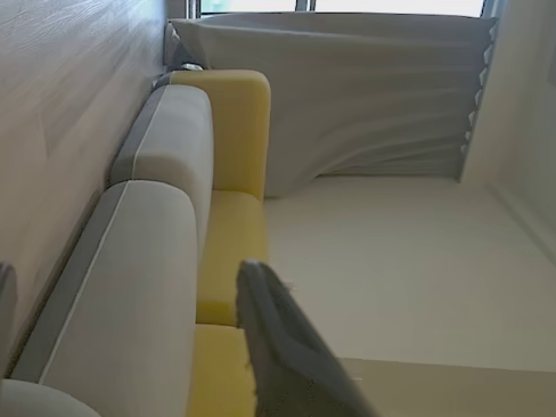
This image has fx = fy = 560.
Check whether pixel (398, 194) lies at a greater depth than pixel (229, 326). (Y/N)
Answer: Y.
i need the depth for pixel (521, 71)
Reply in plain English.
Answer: Around 3.78 m.
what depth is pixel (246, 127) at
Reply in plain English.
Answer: About 2.91 m.
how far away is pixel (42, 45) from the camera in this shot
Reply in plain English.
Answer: About 1.24 m from the camera.
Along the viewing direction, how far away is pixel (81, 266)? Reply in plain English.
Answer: 1.35 m or so.
